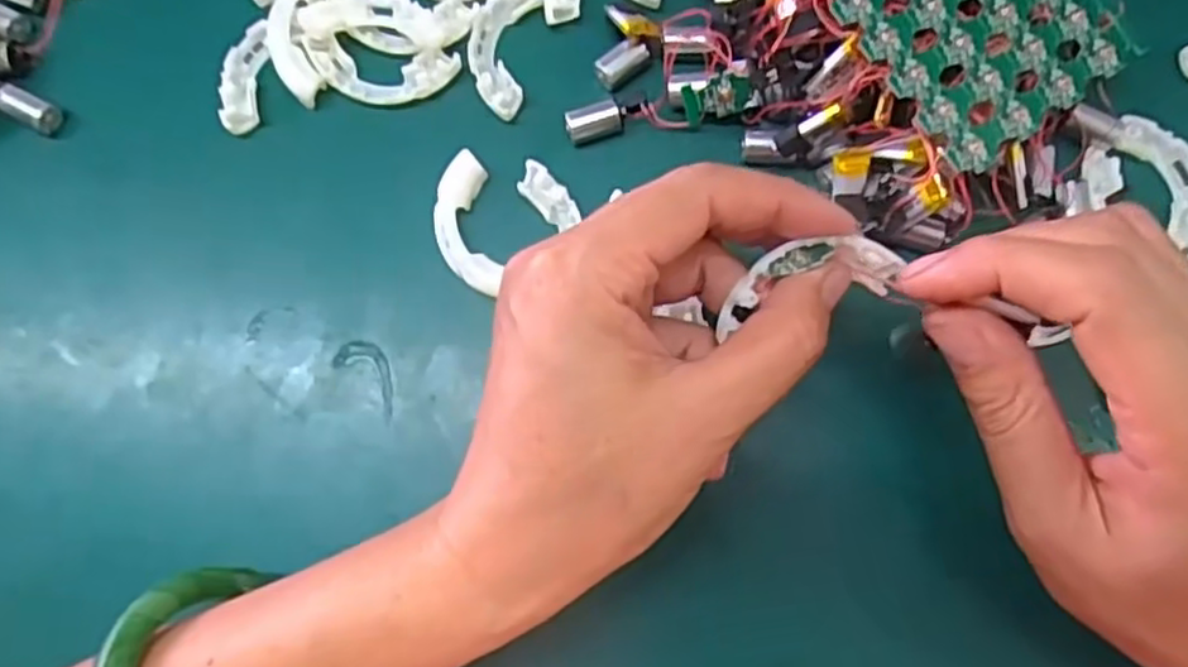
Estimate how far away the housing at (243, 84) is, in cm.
32.4
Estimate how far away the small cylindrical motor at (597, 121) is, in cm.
31.9
